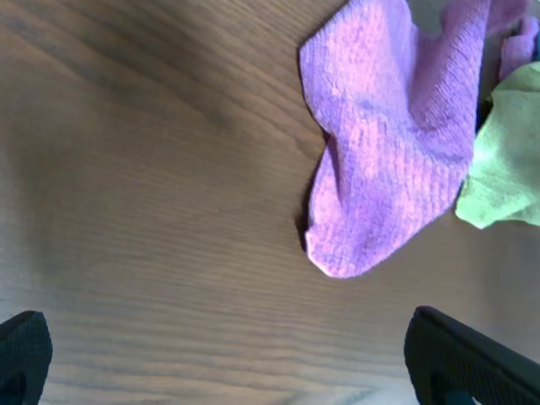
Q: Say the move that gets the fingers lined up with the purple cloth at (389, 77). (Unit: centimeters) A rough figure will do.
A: Right: 15 centimetres, up: 1 centimetre
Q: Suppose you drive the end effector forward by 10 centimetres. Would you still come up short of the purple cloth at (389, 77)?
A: Yes
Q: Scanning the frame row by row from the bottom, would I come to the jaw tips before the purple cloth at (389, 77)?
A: Yes
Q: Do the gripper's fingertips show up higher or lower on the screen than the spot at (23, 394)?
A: Higher
